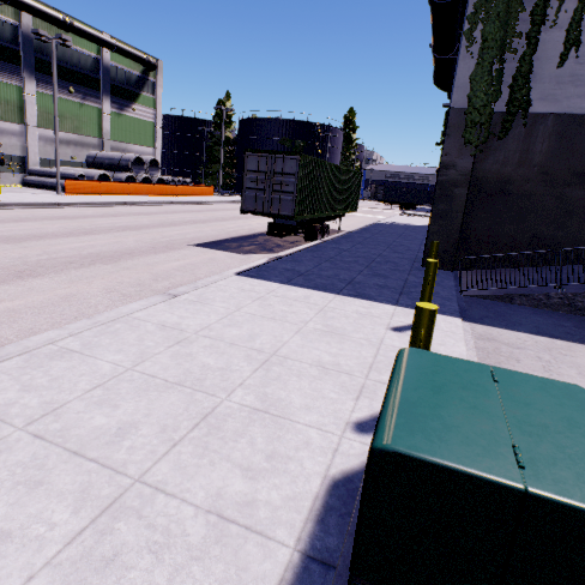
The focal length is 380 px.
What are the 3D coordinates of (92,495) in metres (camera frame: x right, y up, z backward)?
(-1.39, -1.40, -2.75)

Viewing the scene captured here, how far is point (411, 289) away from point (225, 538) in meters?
7.89

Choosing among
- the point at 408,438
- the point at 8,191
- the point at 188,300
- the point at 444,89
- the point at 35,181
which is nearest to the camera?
the point at 408,438

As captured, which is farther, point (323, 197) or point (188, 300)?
point (323, 197)

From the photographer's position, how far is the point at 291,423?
3.77 meters

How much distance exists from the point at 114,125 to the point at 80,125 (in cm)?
424

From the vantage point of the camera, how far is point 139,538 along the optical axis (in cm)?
248

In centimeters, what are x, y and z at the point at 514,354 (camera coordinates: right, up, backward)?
(352, -96, -616)

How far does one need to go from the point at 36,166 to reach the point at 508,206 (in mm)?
36958

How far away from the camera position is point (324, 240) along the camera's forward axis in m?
16.4

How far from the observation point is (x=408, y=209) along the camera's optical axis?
210ft

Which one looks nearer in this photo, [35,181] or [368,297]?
[368,297]

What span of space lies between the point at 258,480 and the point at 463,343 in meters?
4.48

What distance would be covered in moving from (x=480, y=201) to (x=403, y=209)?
61108 millimetres

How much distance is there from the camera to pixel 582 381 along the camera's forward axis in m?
5.43

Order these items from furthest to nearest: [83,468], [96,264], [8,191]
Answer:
[8,191], [96,264], [83,468]

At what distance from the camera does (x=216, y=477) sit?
3.02m

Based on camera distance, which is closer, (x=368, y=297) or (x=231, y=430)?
(x=231, y=430)

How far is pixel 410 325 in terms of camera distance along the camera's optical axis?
688 cm

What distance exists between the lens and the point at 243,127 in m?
62.5

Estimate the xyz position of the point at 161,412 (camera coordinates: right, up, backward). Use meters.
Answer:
(-1.25, -1.14, -3.73)

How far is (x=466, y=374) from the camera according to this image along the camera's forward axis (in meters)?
2.72

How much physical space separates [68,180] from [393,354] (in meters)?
28.3
